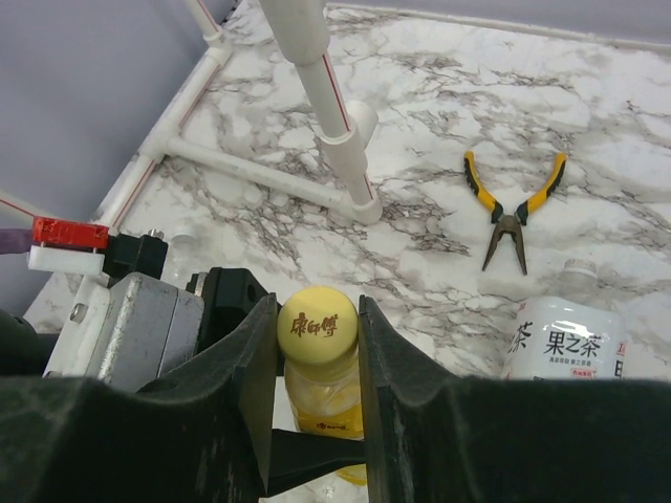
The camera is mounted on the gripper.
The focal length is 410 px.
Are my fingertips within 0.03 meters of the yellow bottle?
Yep

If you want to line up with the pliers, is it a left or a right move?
right

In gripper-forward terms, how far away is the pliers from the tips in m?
0.237

